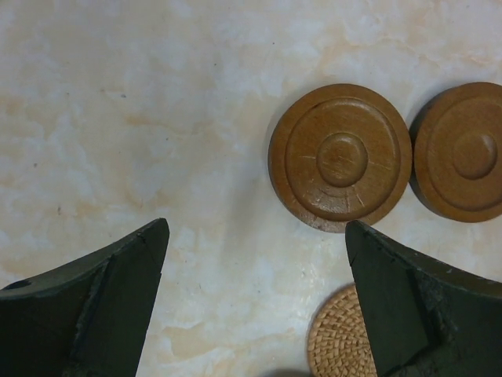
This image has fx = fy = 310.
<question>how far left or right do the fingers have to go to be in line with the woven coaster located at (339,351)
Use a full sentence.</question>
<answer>The lateral shift required before the jaws line up with the woven coaster located at (339,351) is 6.7 cm to the right.</answer>
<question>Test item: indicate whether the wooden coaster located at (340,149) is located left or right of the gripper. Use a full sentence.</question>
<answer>To grasp the wooden coaster located at (340,149), the jaws have to slide right.</answer>
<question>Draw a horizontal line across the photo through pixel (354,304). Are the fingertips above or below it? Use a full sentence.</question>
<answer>In the photo, the fingertips are above pixel (354,304).</answer>
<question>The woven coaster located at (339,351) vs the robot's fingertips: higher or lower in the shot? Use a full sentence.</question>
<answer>In the shot, the woven coaster located at (339,351) appears lower than the robot's fingertips.</answer>
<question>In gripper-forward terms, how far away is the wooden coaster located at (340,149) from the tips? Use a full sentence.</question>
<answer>Only counting the approach direction, the wooden coaster located at (340,149) is forward of the fingertip plane by 8.8 cm.</answer>
